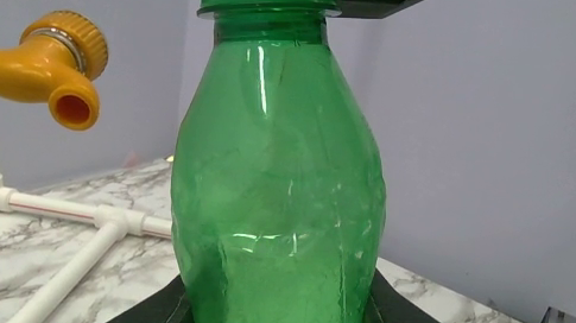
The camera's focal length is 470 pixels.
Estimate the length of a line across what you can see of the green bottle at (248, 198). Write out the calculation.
Real size ≈ 4.7 cm
Edge pixels: (172, 198), (384, 198)
Size in pixels = 384 - 172 = 212 px
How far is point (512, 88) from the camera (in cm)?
62.0
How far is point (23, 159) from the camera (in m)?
0.696
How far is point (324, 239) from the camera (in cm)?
9.7
